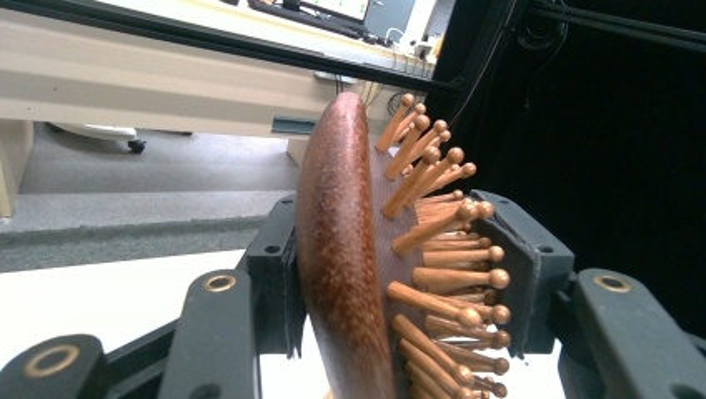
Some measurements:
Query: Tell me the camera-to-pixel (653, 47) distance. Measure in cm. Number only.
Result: 97.0
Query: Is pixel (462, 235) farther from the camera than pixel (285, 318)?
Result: Yes.
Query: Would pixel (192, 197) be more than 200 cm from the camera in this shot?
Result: No.
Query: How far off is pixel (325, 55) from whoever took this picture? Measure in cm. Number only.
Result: 100.1
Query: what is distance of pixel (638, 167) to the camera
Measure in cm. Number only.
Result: 102.4
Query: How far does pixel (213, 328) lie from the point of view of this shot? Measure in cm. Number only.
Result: 6.1
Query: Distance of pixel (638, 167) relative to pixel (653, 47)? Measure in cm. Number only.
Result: 32.5
